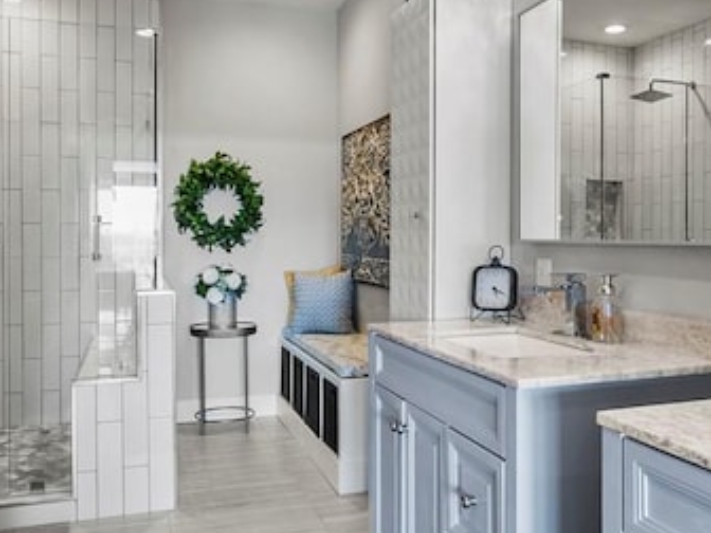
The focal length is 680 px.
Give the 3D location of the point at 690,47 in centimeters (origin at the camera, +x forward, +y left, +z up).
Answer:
(171, -86, 56)

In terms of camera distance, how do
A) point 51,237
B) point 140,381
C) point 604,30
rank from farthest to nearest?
point 51,237
point 140,381
point 604,30

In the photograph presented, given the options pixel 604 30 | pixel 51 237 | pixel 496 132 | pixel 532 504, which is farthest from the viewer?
pixel 51 237

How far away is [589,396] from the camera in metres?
1.54

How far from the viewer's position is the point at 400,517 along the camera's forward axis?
6.87 ft

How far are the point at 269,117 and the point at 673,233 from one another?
335 centimetres

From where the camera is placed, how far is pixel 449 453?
1.79 meters

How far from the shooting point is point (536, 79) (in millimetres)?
2371

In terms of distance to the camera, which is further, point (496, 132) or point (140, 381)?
point (140, 381)

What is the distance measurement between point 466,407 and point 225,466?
231cm

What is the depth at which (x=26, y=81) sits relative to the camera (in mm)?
4024

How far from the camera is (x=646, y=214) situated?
191 centimetres

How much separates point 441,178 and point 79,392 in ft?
6.02

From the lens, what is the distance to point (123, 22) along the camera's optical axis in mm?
4228

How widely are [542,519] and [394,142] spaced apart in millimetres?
1768

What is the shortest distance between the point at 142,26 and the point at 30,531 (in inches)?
115

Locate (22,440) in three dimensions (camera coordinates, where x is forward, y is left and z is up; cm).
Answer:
(370, 176, -92)

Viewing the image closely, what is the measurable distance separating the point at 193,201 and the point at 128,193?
0.40 m

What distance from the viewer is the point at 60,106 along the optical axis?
4070 mm

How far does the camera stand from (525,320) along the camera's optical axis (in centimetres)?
250

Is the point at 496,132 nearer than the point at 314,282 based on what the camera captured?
Yes

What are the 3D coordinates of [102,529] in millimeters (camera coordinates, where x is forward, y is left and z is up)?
(2945, 1058, -1099)
